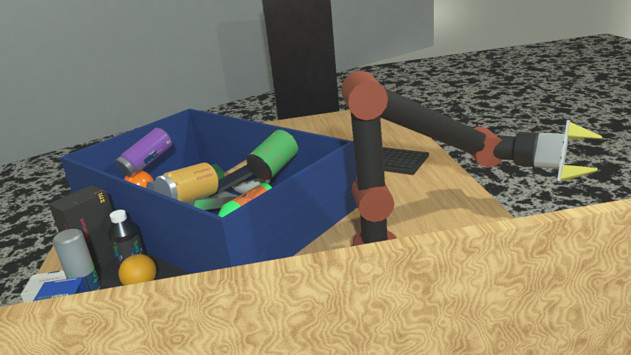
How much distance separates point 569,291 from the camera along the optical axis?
656 mm

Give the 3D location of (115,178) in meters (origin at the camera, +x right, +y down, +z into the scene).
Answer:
(-0.430, 0.002, 1.086)

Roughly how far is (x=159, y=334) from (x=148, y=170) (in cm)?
92.1

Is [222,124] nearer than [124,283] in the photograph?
No

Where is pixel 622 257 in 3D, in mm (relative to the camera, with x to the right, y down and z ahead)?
(392, 102, 645)

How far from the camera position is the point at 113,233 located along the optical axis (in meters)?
1.022

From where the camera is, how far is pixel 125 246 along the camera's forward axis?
1.031m

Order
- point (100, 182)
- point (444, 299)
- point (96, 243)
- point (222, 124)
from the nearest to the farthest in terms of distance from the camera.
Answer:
point (444, 299), point (96, 243), point (100, 182), point (222, 124)

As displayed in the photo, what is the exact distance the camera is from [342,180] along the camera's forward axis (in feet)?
3.747

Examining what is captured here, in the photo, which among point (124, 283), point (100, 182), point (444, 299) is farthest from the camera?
point (100, 182)

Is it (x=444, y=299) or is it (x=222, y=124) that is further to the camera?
(x=222, y=124)

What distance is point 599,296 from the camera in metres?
0.668

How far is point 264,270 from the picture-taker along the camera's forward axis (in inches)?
22.44

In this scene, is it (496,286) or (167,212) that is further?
(167,212)

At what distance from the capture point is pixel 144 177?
4.232 feet

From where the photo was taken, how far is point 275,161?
1.138 meters

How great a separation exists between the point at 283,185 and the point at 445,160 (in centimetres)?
60.2

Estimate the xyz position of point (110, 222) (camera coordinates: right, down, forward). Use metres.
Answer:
(-0.440, 0.097, 1.083)

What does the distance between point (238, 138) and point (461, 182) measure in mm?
608

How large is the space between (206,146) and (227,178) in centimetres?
31.0

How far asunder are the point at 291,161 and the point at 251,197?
172 millimetres

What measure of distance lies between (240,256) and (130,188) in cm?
30.2

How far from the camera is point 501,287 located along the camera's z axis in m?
0.634
